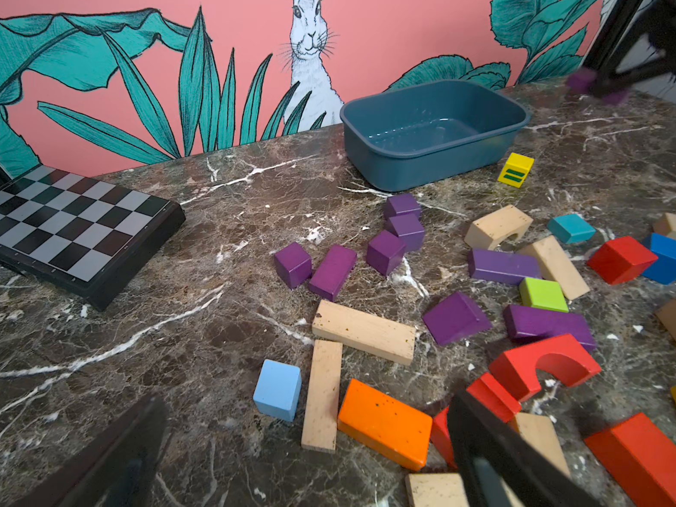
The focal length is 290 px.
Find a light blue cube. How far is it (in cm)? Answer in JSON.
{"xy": [279, 382], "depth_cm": 21.7}
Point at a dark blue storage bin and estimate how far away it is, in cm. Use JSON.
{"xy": [425, 133], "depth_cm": 49.5}
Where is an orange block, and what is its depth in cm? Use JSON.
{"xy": [376, 419], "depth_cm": 19.9}
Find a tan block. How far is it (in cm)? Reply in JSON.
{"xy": [505, 222], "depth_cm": 31.4}
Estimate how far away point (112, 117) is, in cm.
46.4
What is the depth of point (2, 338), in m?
0.289
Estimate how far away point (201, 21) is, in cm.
42.4
